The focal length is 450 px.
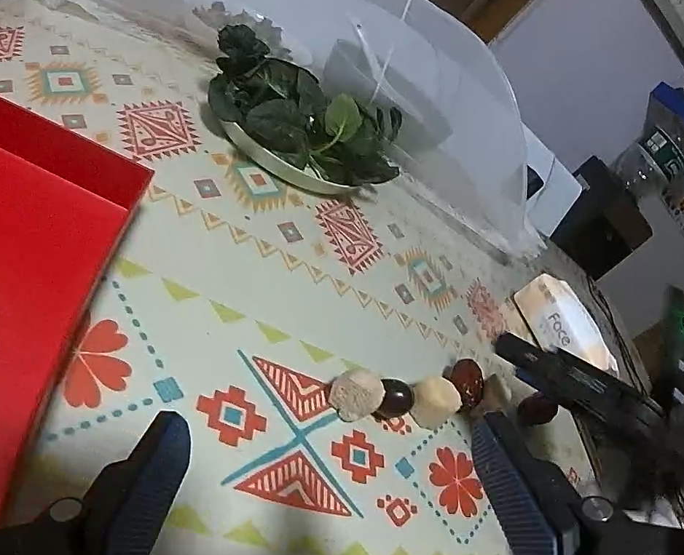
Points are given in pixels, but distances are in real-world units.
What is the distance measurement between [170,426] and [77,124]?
0.865 feet

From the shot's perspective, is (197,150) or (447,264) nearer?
(197,150)

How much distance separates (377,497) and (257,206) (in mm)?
222

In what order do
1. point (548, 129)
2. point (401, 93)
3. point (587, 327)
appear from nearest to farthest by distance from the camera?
point (587, 327) < point (401, 93) < point (548, 129)

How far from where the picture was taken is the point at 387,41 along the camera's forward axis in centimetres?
53.5

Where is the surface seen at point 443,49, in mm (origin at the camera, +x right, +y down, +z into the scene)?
(137, -309, 538)

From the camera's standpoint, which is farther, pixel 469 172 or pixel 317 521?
pixel 469 172

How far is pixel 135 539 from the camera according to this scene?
0.070m

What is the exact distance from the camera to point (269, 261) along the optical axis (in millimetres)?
300

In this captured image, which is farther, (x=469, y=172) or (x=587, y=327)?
(x=469, y=172)

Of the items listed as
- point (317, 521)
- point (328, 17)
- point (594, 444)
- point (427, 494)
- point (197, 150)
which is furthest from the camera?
point (328, 17)

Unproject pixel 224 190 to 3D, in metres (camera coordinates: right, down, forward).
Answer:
(-0.086, -0.064, 0.318)

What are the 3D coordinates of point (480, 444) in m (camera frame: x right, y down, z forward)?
(0.034, 0.040, 0.099)

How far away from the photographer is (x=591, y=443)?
1.398 feet

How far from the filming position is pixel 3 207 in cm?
18.8

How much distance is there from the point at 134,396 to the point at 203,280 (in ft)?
0.293

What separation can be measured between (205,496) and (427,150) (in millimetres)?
447

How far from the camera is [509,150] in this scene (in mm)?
546

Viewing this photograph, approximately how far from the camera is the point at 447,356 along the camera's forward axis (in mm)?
365

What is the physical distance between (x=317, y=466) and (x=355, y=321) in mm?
121

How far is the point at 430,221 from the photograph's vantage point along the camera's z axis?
0.521 meters

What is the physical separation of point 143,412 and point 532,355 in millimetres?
239

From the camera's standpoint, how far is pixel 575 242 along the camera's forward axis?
1565 millimetres
